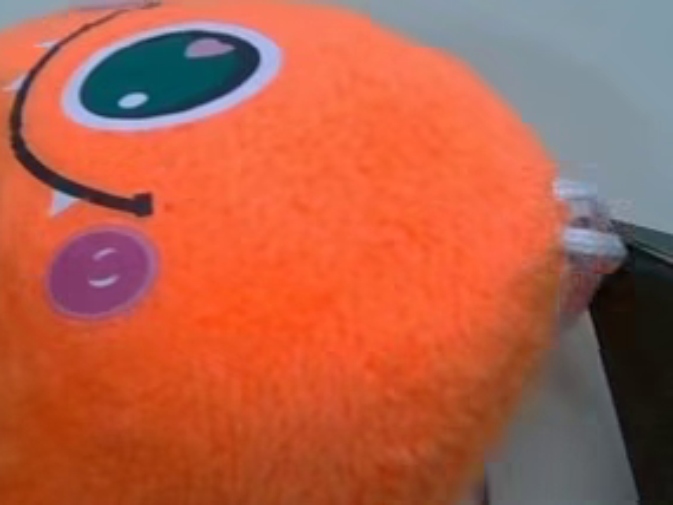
Query: Give a pixel on an orange fish toy, and its distance along the optical axis in millimeters.
Result: (x=220, y=374), 73 mm
